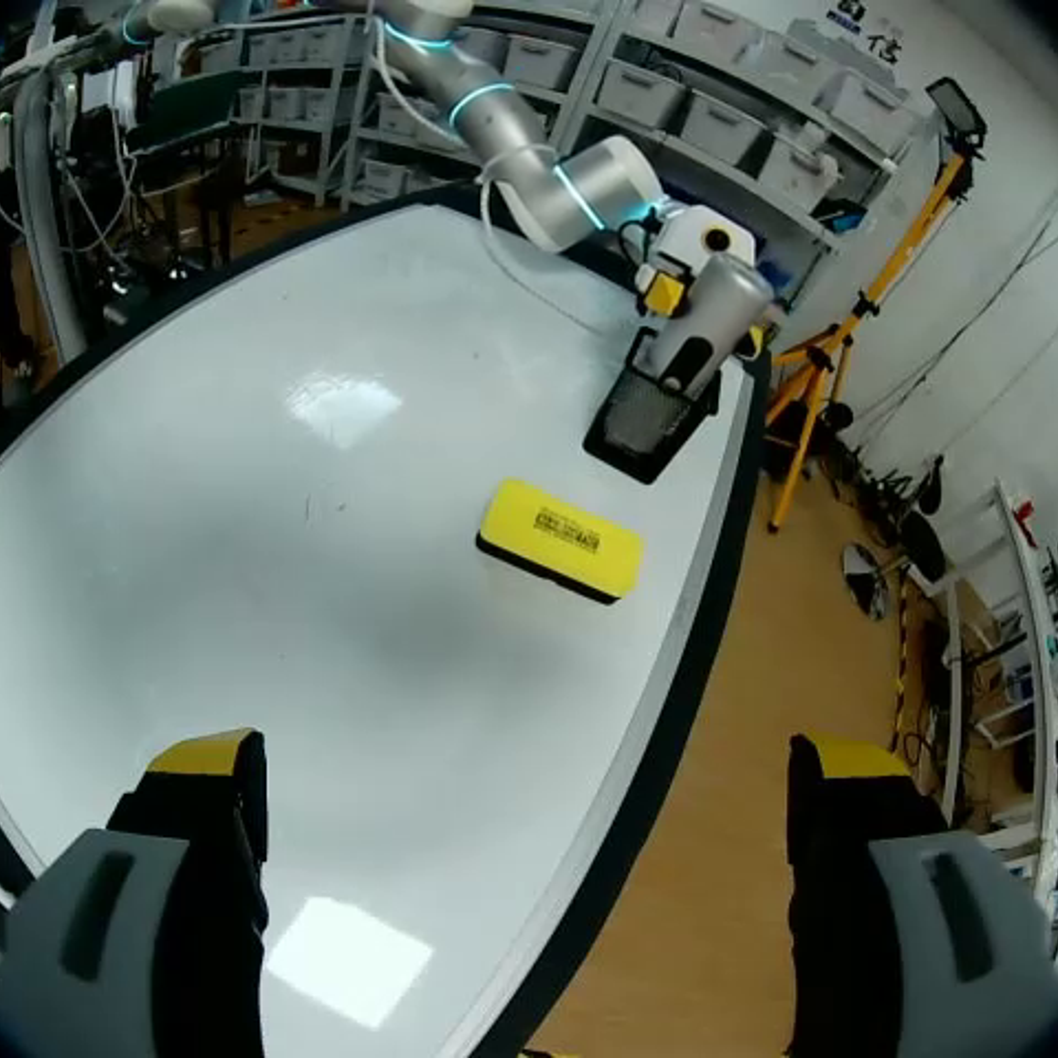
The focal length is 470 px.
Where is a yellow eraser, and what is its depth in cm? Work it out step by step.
Location: (543, 534)
Endpoints: (488, 509), (636, 577)
Span in the image = √((636 − 488)² + (577 − 509)²) = 163 px
True span ≈ 11.0 cm
Distance = focal length × true span ÷ span in the image = 470 × 11.0 ÷ 163 = 31.7 cm
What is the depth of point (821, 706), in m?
1.29
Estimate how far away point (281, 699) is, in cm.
22.8
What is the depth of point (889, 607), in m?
1.68
